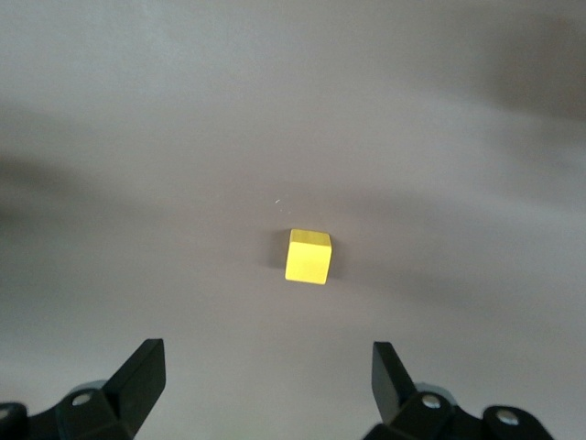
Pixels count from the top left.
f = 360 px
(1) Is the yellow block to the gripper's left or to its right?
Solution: right
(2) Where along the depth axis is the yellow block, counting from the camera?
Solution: around 41.1 cm
